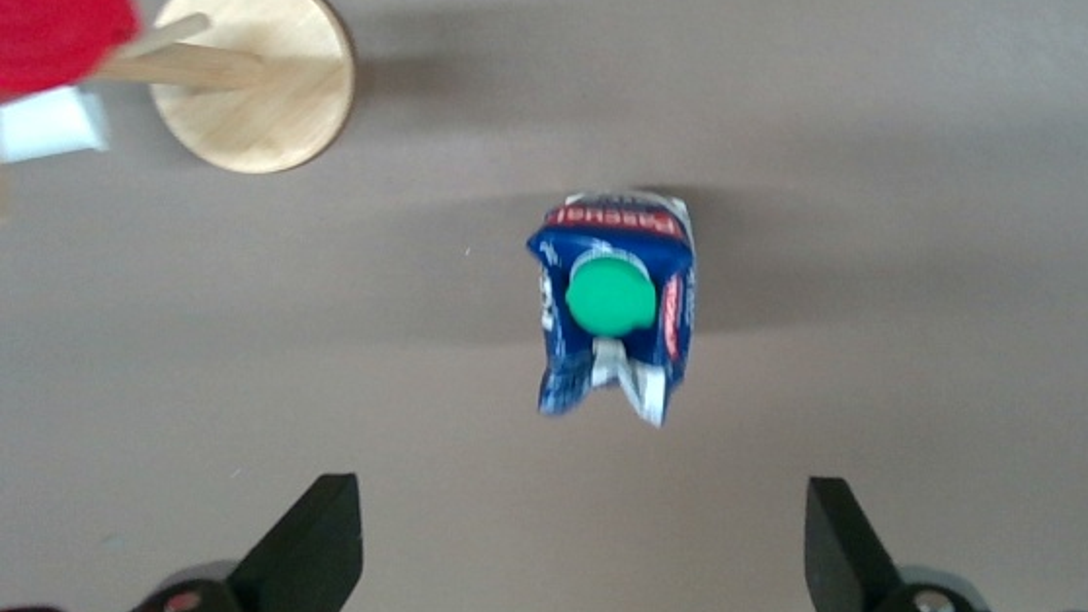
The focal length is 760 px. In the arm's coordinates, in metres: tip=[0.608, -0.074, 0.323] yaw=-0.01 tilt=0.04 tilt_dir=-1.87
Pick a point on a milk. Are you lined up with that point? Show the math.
Milk: at (615, 305)
Where the gripper would land: (607, 352)
Error right in the picture ≈ 0.004 m
Error up in the picture ≈ 0.020 m
Picture right, in the arm's axes = (cos(yaw), sin(yaw)) = (cos(-0.01), sin(-0.01)) = (1.000, -0.010)
Picture up, in the arm's axes = (-sin(yaw), cos(yaw)) = (0.010, 1.000)
Move = error right * picture right + error up * picture up = 0.004 * (1.000, -0.010) + 0.020 * (0.010, 1.000) = (0.004, 0.020) m
Goal = tip + move = (0.608, -0.074) + (0.004, 0.020) = (0.612, -0.054) m
Distance to move = sqrt(0.004^2 + 0.020^2) = 0.02040 m
Lined up (within 0.02 m)? 0.02040 >= 0.02, so no
